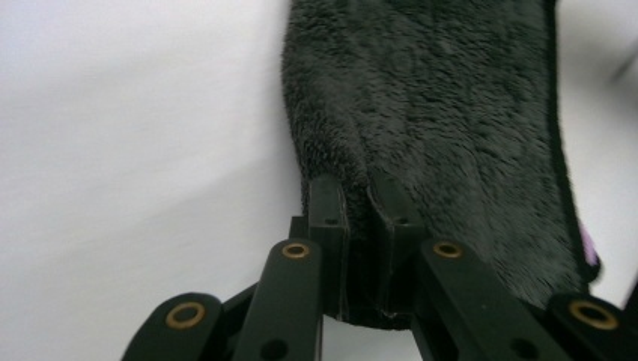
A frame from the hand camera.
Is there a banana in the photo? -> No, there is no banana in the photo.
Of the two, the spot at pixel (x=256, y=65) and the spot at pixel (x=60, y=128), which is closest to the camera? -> The nearer one is the spot at pixel (x=60, y=128).
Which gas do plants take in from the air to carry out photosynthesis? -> Plants take in carbon dioxide for photosynthesis.
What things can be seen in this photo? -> Gripper fingers, a dark fuzzy cloth, a white surface
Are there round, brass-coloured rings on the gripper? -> Yes, the gripper has several brass-coloured rings on it.
